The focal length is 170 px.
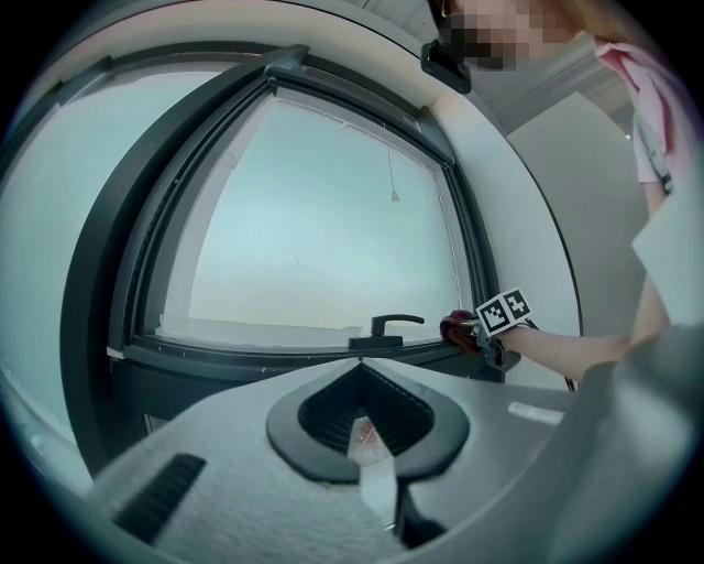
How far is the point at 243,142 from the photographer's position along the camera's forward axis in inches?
11.53

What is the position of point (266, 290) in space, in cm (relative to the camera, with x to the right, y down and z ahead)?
(-15.1, 1.8, 26.6)

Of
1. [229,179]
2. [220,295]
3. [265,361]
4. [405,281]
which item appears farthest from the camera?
[405,281]

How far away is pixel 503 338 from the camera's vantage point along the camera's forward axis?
0.827 feet

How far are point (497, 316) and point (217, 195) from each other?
1.934ft

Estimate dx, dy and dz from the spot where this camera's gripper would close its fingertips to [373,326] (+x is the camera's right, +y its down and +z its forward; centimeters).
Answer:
(2.9, 3.7, 20.4)

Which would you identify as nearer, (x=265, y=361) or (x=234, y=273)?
(x=265, y=361)

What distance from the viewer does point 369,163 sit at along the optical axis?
47.3 cm

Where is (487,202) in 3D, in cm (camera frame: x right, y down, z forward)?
(53.8, -31.5, 52.9)

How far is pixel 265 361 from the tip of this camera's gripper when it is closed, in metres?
0.154

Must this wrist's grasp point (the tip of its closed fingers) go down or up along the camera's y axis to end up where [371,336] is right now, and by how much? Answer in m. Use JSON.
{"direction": "down", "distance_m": 0.052}

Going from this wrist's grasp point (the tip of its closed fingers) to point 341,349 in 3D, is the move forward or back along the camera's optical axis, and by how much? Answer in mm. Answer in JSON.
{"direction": "forward", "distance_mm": 163}

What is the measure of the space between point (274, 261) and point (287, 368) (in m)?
0.183

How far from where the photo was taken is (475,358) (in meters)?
0.395

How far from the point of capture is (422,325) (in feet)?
1.353

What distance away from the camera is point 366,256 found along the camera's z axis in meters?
0.379

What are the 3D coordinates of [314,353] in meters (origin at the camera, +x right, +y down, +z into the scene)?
(-0.062, 0.112, 0.238)

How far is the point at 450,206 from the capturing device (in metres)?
0.596

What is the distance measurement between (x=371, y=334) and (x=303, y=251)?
208 mm

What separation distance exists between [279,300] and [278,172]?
0.952 feet

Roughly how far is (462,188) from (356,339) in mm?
739

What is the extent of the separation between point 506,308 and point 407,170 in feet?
1.949

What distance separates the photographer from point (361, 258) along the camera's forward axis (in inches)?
14.57

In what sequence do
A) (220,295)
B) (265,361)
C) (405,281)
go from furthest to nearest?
(405,281), (220,295), (265,361)

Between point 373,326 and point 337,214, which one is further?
point 337,214

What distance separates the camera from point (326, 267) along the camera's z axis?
32.7 cm

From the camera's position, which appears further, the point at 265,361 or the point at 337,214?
the point at 337,214
